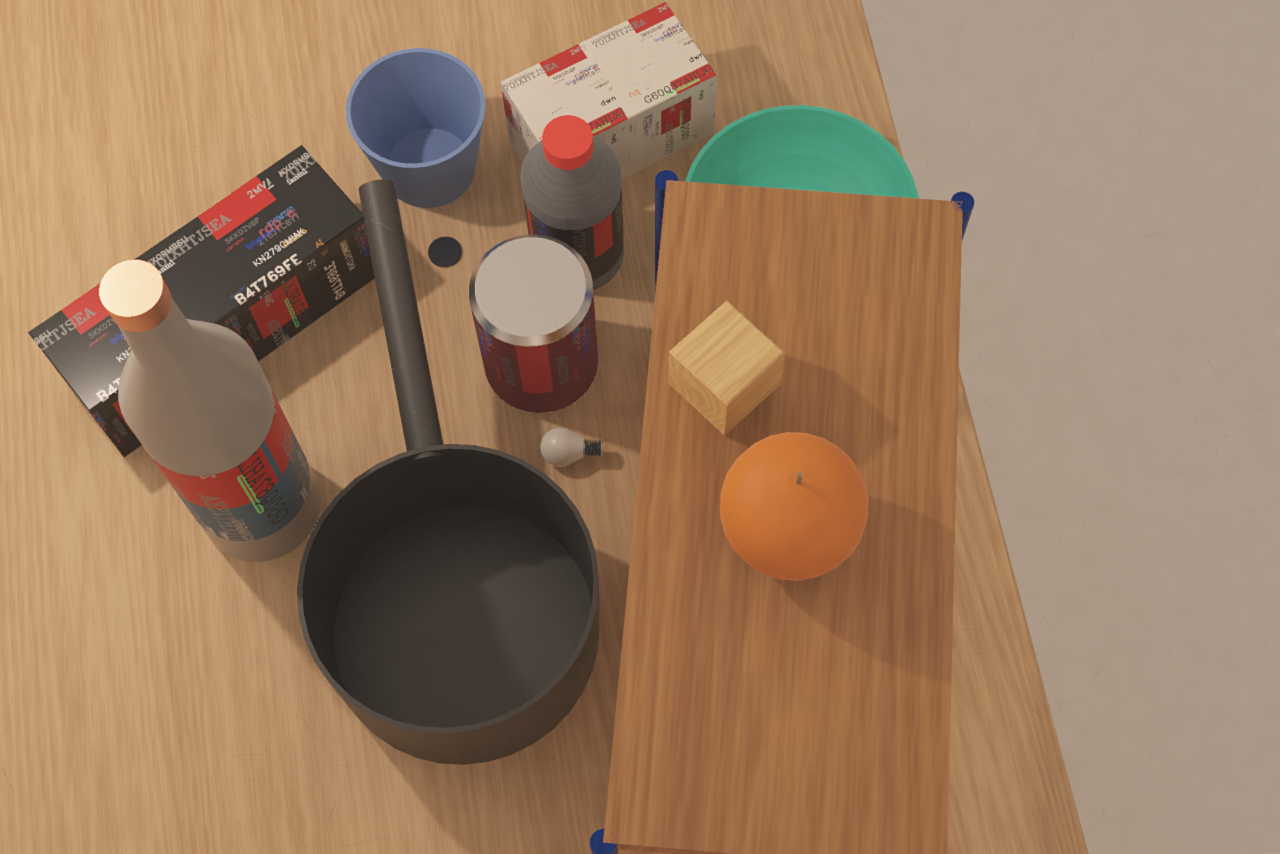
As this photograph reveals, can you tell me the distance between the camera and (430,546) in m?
1.12

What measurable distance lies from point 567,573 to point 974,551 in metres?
0.25

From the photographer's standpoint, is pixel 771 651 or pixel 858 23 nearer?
pixel 771 651

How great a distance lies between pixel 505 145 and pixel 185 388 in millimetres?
384

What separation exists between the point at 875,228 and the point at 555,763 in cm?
36.9

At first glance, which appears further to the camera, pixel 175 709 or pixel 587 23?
pixel 587 23

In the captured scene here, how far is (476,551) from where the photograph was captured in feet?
3.66

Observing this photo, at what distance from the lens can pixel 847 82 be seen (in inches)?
49.08

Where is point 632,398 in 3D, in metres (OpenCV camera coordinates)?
(-0.005, -0.018, 1.157)

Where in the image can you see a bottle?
(576, 195)

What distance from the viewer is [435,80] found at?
1.19 meters

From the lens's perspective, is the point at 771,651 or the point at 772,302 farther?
the point at 772,302

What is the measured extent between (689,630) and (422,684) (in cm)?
26.6

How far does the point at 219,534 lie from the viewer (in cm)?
107.6

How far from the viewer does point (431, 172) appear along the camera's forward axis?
1.15m

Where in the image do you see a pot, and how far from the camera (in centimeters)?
[446,569], 111.0 centimeters

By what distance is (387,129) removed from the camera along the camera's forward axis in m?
1.21

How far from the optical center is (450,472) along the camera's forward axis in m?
1.07

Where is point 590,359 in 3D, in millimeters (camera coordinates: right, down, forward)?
(-31, -42, 1124)
